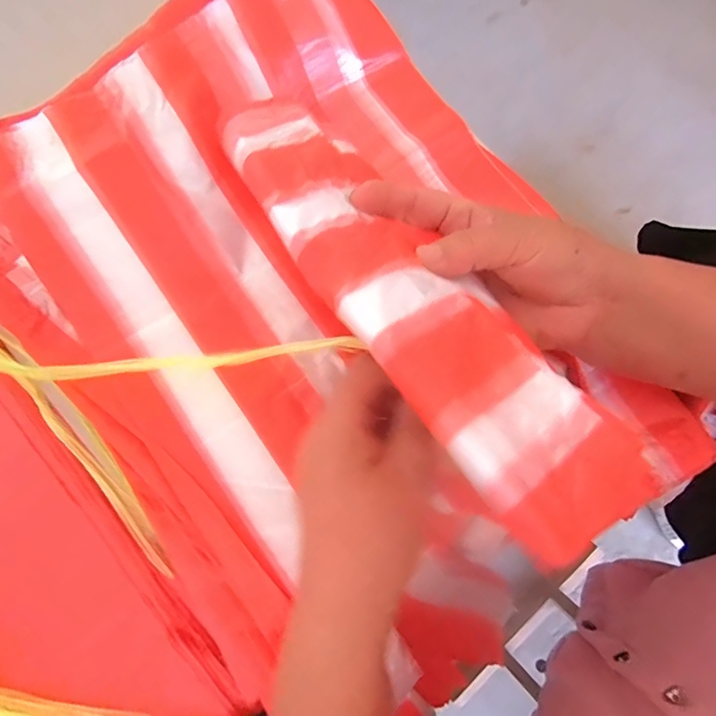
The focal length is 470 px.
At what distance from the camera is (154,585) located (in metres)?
0.340

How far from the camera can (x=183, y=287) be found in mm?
323

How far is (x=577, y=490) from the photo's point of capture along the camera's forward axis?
0.169 metres

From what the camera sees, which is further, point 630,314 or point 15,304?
point 15,304

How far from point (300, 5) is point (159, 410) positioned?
0.298 metres

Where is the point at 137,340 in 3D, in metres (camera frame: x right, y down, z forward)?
(-0.148, -0.012, 0.311)

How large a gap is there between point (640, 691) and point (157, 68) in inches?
20.05

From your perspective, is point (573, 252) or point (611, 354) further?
point (611, 354)

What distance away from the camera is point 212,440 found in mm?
302

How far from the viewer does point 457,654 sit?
0.349m

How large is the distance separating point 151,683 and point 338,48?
48.5cm

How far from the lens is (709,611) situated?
30.1cm

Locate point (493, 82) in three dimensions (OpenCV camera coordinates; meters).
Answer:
(0.301, -0.615, 1.037)

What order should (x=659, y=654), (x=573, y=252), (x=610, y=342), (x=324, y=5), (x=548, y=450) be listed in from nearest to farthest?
(x=548, y=450)
(x=573, y=252)
(x=610, y=342)
(x=659, y=654)
(x=324, y=5)

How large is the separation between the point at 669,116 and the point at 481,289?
38.27 inches

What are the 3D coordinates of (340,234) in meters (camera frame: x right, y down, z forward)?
(-0.009, -0.063, 0.236)

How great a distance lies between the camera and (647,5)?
1.012m

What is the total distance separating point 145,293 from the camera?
321mm

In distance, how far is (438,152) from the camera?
351 millimetres

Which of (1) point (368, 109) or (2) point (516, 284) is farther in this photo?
(1) point (368, 109)

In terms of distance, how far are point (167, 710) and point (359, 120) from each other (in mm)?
447

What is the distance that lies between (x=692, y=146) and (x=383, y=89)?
886 millimetres

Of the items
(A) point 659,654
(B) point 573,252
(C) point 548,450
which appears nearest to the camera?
(C) point 548,450
